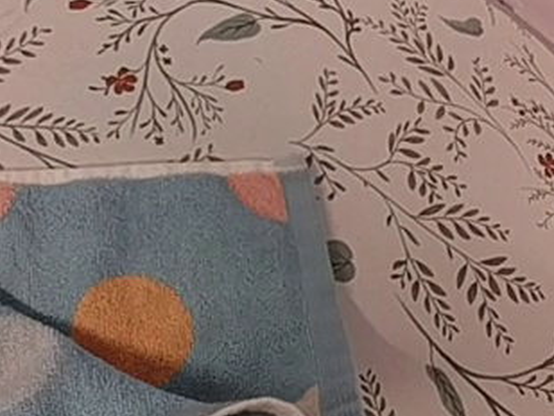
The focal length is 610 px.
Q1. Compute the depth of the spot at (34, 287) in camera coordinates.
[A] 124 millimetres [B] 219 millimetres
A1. B

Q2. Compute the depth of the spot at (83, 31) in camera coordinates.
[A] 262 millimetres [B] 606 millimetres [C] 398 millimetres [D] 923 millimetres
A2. A

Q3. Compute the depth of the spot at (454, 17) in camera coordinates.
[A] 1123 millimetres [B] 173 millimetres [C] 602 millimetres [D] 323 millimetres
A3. D

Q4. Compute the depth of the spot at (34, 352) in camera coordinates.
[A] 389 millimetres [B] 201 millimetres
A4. B

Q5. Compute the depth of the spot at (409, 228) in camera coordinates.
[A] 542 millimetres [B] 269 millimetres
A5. B

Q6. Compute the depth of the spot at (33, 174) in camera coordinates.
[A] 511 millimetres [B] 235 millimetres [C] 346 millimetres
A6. B

